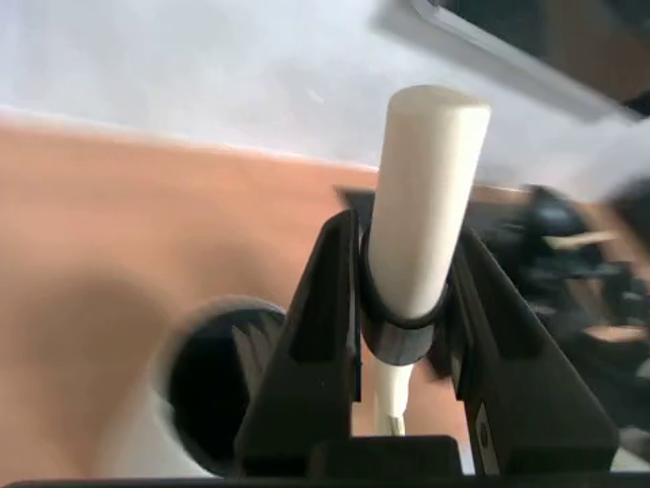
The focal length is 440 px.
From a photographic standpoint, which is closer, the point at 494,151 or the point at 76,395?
the point at 76,395

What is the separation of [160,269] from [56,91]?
305mm

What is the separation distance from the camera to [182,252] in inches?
24.80

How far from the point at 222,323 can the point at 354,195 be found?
0.585 meters

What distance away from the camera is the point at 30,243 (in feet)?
1.758

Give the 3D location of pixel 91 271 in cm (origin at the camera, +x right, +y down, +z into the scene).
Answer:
(-28.0, 3.4, 55.2)

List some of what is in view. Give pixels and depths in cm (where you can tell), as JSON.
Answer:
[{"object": "knife handle", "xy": [419, 190]}, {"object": "holder", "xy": [206, 393], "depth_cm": 32.7}]

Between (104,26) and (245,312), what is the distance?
47.2 cm

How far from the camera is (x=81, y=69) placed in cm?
64.4

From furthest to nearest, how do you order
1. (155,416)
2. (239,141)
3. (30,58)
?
1. (239,141)
2. (30,58)
3. (155,416)

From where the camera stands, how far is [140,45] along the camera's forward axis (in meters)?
0.640

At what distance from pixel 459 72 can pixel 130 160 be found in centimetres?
65.7

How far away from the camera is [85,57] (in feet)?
2.071

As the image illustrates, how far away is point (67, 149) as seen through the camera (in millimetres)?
638

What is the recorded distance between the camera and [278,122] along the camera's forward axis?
85.3cm

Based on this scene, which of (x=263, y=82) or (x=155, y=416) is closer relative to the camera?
(x=155, y=416)

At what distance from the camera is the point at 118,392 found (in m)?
0.486

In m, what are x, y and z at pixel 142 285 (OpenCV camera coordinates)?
(-0.228, 0.052, 0.573)
